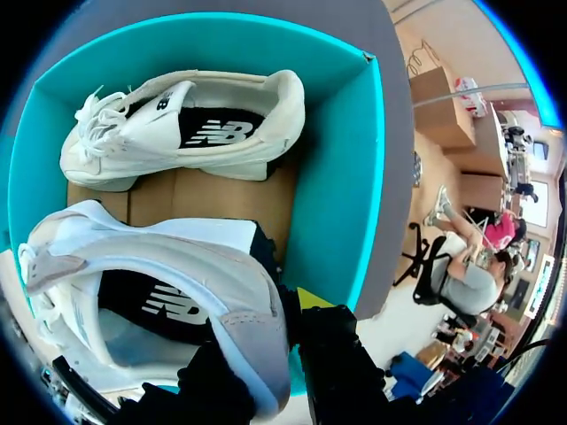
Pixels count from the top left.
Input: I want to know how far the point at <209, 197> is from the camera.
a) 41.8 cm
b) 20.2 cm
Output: b) 20.2 cm
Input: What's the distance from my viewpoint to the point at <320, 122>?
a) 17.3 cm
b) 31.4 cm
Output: a) 17.3 cm
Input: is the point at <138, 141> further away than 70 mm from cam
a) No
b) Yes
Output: b) Yes
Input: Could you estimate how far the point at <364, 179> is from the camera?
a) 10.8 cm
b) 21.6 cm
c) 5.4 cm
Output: a) 10.8 cm
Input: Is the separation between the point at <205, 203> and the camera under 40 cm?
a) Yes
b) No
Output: a) Yes
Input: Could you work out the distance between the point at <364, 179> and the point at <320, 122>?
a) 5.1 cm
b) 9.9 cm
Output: b) 9.9 cm
